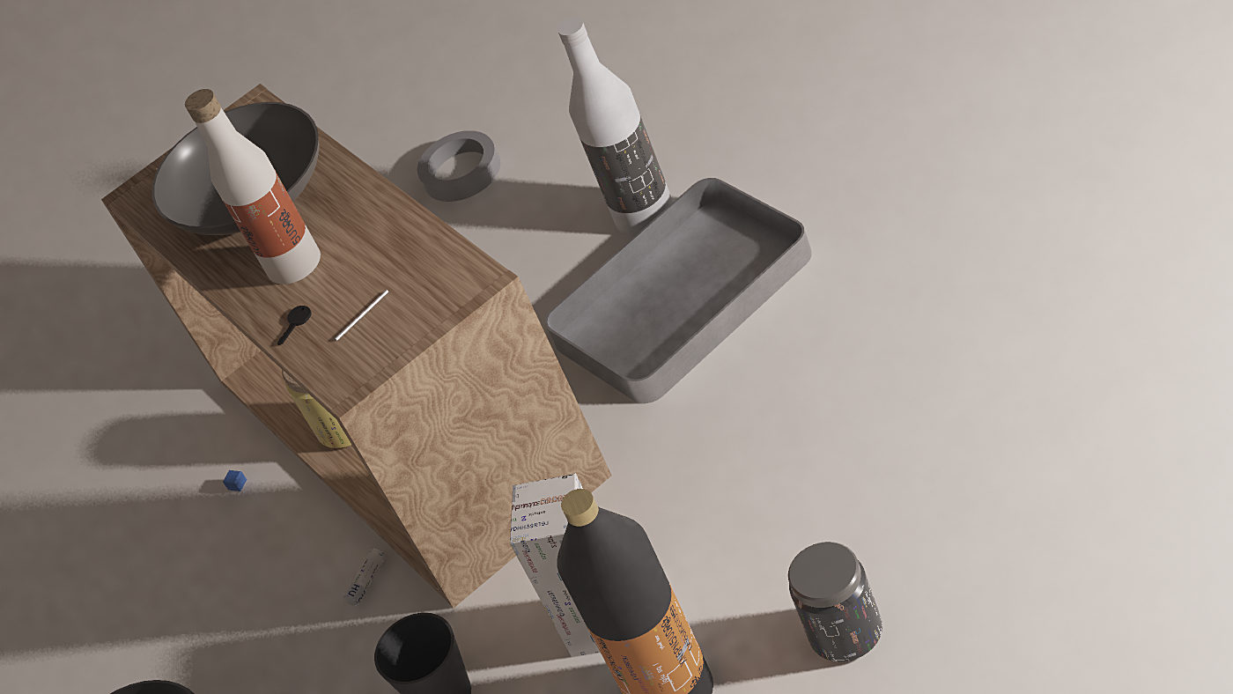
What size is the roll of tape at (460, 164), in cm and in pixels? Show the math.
Physical span ≈ 10.2 cm
Edges: (423, 183), (495, 148)
Span in the image = √((495 − 423)² + (183 − 148)²) = 80 px
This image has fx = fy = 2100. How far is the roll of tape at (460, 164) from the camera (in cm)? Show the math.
Depth = focal length × physical span ÷ span in the image = 2100 × 10.2 ÷ 80 = 267.8 cm
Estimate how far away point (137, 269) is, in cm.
277.7
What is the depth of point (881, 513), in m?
2.154
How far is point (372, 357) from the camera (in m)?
2.054
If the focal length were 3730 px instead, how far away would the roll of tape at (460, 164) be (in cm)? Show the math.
Depth = focal length × physical span ÷ span in the image = 3730 × 10.2 ÷ 80 = 475.6 cm
